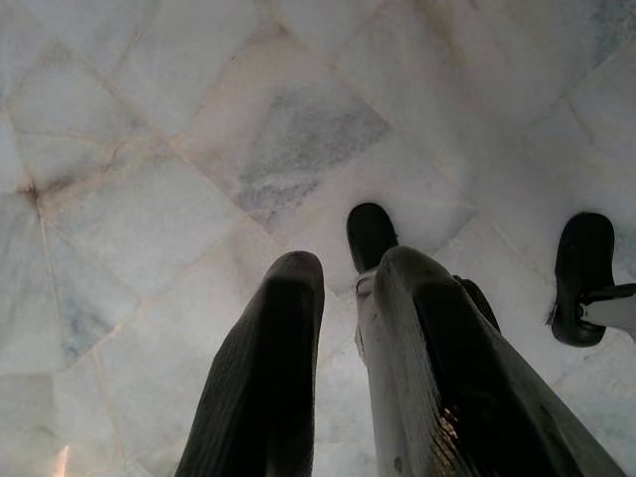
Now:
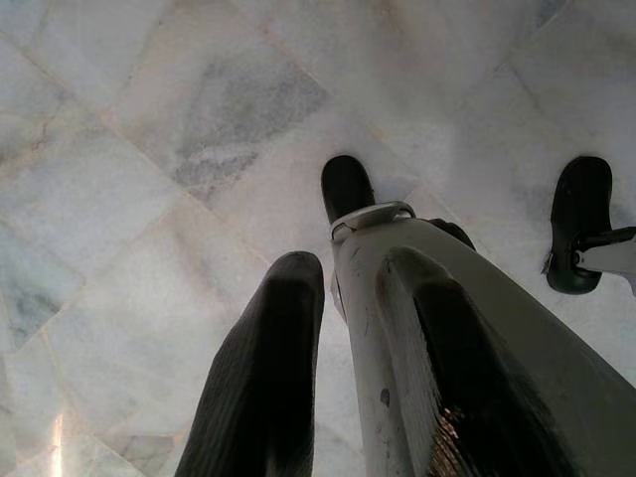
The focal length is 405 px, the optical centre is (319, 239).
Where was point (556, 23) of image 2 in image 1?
[612, 63]
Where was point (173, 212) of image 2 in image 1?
[233, 235]
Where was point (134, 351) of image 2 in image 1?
[184, 374]
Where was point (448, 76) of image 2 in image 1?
[507, 111]
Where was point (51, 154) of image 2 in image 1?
[119, 177]
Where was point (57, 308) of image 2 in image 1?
[110, 328]
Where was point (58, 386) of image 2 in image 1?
[104, 408]
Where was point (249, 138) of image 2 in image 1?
[312, 166]
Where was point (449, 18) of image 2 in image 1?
[508, 58]
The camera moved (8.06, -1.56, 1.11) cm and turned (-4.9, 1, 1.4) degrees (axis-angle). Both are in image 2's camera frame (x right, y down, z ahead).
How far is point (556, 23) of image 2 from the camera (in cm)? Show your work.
Match in image 1: (612, 63)
Lens distortion: small
Corrected for the turn = (612, 63) rotated by (4.9, -1, -1.4) degrees = (609, 15)
Parallax in x = 609 - 556 = 53 px
Pixels from centre = 609 - 319 = 290 px
Depth = (focal length * move right - pixels from centre * move ahead) / parallax = (405 * 8.06 - 290 * 1.11) / 53 = (3264.3 - 321.9) / 53 = 2942.4 / 53 = 55.5 cm
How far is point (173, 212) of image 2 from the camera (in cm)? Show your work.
Match in image 1: (233, 235)
Lens distortion: small
Corrected for the turn = (233, 235) rotated by (4.9, -1, -1.4) degrees = (225, 202)
Parallax in x = 225 - 173 = 52 px
Pixels from centre = 225 - 319 = -94 px
Depth = (focal length * move right - pixels from centre * move ahead) / parallax = (405 * 8.06 - (-94) * 1.11) / 52 = (3264.3 - (-104.34)) / 52 = 3368.64 / 52 = 64.8 cm
